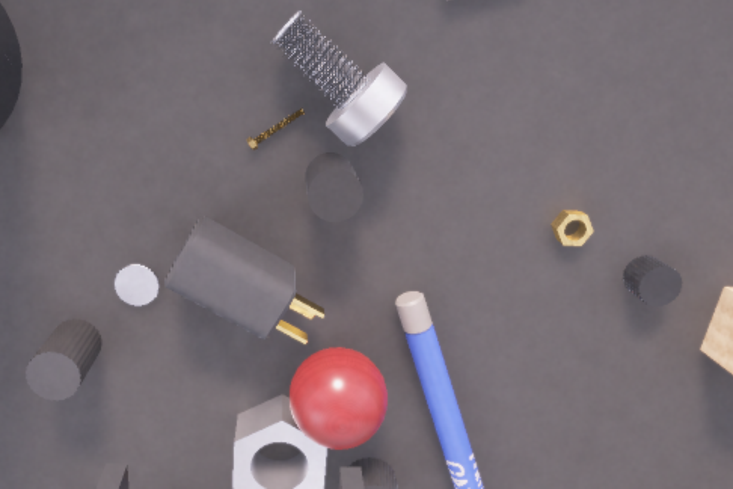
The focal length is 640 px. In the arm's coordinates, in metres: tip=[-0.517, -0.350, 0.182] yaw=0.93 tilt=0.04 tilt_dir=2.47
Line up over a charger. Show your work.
Charger: at (239, 281)
Where the gripper would land: (255, 307)
Error right in the image ≈ -0.006 m
Error up in the image ≈ 0.009 m
Image right, in the arm's axes = (cos(yaw), sin(yaw)) = (cos(0.93), sin(0.93)) = (0.598, 0.802)
Image up, in the arm's axes = (-sin(yaw), cos(yaw)) = (-0.802, 0.598)
Move = error right × image right + error up × image up = -0.006 × (0.598, 0.802) + 0.009 × (-0.802, 0.598) = (-0.011, 0.001) m
Goal = tip + move = (-0.517, -0.350) + (-0.011, 0.001) = (-0.528, -0.349) m
Length of the move = √((-0.011)² + 0.001²) = 0.011 m
Lined up before the move (within 0.02 m)? 0.011 < 0.02, so yes
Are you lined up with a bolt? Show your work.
Bolt: at (273, 130)
Where the gripper would land: (255, 307)
Error right in the image ≈ 0.006 m
Error up in the image ≈ 0.061 m
Image right, in the arm's axes = (cos(yaw), sin(yaw)) = (cos(0.93), sin(0.93)) = (0.598, 0.802)
Image up, in the arm's axes = (-sin(yaw), cos(yaw)) = (-0.802, 0.598)
Move = error right × image right + error up × image up = 0.006 × (0.598, 0.802) + 0.061 × (-0.802, 0.598) = (-0.045, 0.041) m
Goal = tip + move = (-0.517, -0.350) + (-0.045, 0.041) = (-0.562, -0.309) m
Length of the move = √((-0.045)² + 0.041²) = 0.061 m
Lined up (within 0.02 m)? 0.061 ≥ 0.02, so no
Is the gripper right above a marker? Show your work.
Marker: at (438, 390)
Where the gripper would land: (255, 307)
Error right in the image ≈ 0.076 m
Error up in the image ≈ -0.045 m
Image right, in the arm's axes = (cos(yaw), sin(yaw)) = (cos(0.93), sin(0.93)) = (0.598, 0.802)
Image up, in the arm's axes = (-sin(yaw), cos(yaw)) = (-0.802, 0.598)
Move = error right × image right + error up × image up = 0.076 × (0.598, 0.802) + (-0.045) × (-0.802, 0.598) = (0.082, 0.034) m
Goal = tip + move = (-0.517, -0.350) + (0.082, 0.034) = (-0.435, -0.316) m
Length of the move = √(0.082² + 0.034²) = 0.089 m
Lined up (within 0.02 m)? 0.089 ≥ 0.02, so no
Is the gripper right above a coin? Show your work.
Coin: at (136, 284)
Where the gripper would land: (255, 307)
Error right in the image ≈ -0.050 m
Error up in the image ≈ -0.005 m, ignoring height (the point only appears above the landing spot because of the viewpoint)
Image right, in the arm's axes = (cos(yaw), sin(yaw)) = (cos(0.93), sin(0.93)) = (0.598, 0.802)
Image up, in the arm's axes = (-sin(yaw), cos(yaw)) = (-0.802, 0.598)
Move = error right × image right + error up × image up = -0.050 × (0.598, 0.802) + (-0.005) × (-0.802, 0.598) = (-0.026, -0.043) m
Goal = tip + move = (-0.517, -0.350) + (-0.026, -0.043) = (-0.543, -0.393) m
Length of the move = √((-0.026)² + (-0.043)²) = 0.050 m
Lined up (within 0.02 m)? 0.050 ≥ 0.02, so no
